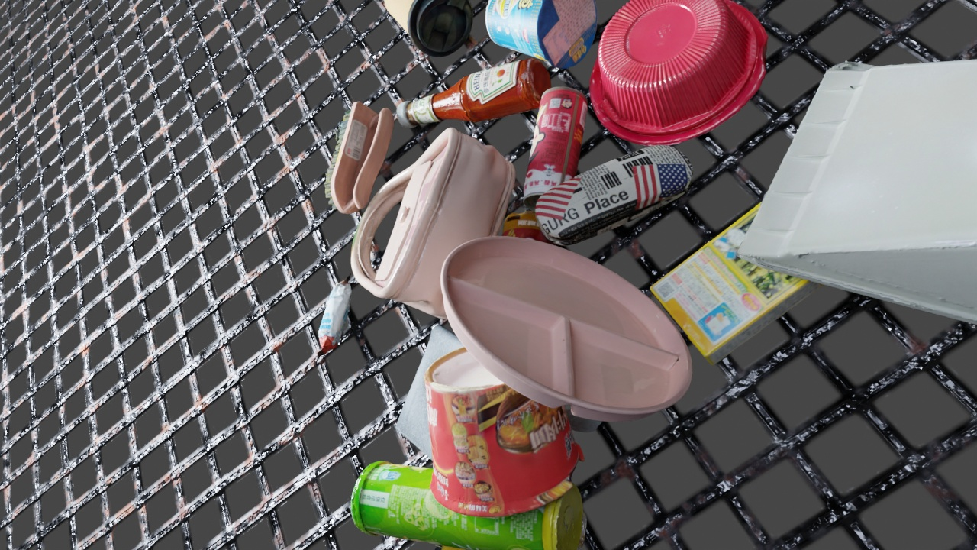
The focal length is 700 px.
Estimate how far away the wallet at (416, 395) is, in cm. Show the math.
Endpoints: (445, 327), (412, 444)
Actual size ~ 12.3 cm
Size in the image = sqrt((445 - 412)**2 + (444 - 327)**2) = 122 px
Distance from the camera = focal length * actual size / size in the image = 700 * 12.3 / 122 = 70.6 cm
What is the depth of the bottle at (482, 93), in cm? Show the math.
Endpoints: (396, 117), (550, 78)
Actual size ~ 19.4 cm
Size in the image = sqrt((550 - 396)**2 + (117 - 78)**2) = 159 px
Distance from the camera = focal length * actual size / size in the image = 700 * 19.4 / 159 = 85.4 cm
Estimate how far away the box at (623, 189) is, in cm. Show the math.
Endpoints: (538, 223), (689, 163)
Actual size ~ 16.3 cm
Size in the image = sqrt((689 - 538)**2 + (223 - 163)**2) = 162 px
Distance from the camera = focal length * actual size / size in the image = 700 * 16.3 / 162 = 70.4 cm
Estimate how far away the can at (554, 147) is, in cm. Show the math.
Endpoints: (554, 87), (532, 208)
Actual size ~ 13.4 cm
Size in the image = sqrt((554 - 532)**2 + (208 - 87)**2) = 123 px
Distance from the camera = focal length * actual size / size in the image = 700 * 13.4 / 123 = 76.3 cm
